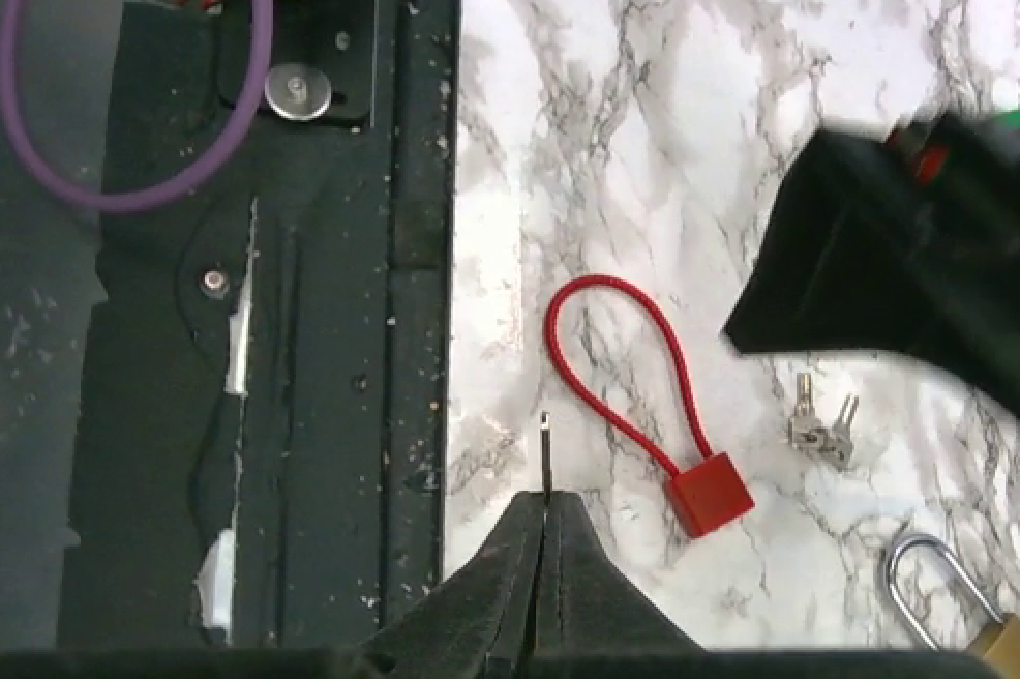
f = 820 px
If a pointer moved straight across the picture from right to left, would it pass the small red block at pixel <708, 497> before the brass padlock?
Answer:
no
To stop the small red block at pixel <708, 497> from being pushed sideways into the brass padlock, which side of the small red block at pixel <708, 497> should a stopper go on, right or left, as the camera sees it?
Answer:
right
